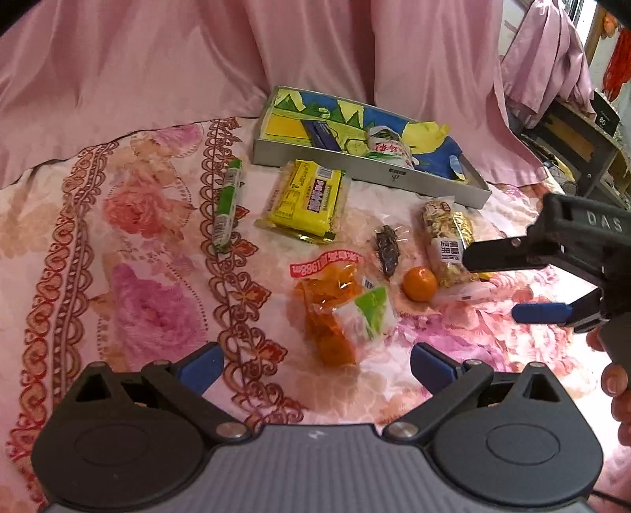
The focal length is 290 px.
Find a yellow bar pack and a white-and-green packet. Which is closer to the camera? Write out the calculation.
Yellow bar pack: pixel (307, 199), depth ≈ 27.0 cm
White-and-green packet: pixel (388, 148), depth ≈ 40.2 cm
Comparison: 27.0 < 40.2
Closer to the camera: yellow bar pack
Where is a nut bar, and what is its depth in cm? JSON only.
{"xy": [448, 240], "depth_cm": 28.5}
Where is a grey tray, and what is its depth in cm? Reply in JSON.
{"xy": [354, 168], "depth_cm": 35.0}
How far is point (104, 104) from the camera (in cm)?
32.0
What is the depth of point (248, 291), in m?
0.23
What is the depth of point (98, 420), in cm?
5.1
